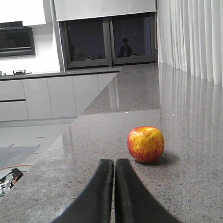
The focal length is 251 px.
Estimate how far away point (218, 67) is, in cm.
137.7
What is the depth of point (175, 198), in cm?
36.5
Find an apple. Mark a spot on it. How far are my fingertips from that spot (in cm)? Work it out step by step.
Where the fingertips would meet: at (115, 177), depth ≈ 12.0 cm
Apple: at (145, 144), depth ≈ 46.6 cm
Forward = object depth - fingertip depth = 46.6 - 12.0 = 34.6 cm
Right of the fingertips ≈ 5.7 cm
Down from the fingertips ≈ 2.6 cm
Straight-line distance = sqrt(forward^2 + right^2 + down^2) = sqrt(34.6^2 + 5.7^2 + 2.6^2) = 35.2 cm
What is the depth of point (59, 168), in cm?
50.3
